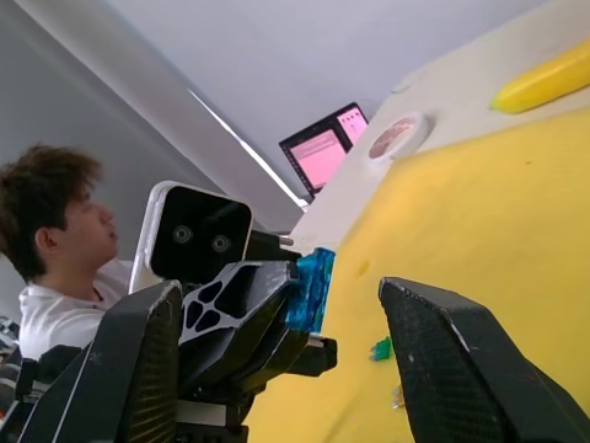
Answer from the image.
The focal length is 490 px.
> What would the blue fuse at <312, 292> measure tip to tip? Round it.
2 centimetres
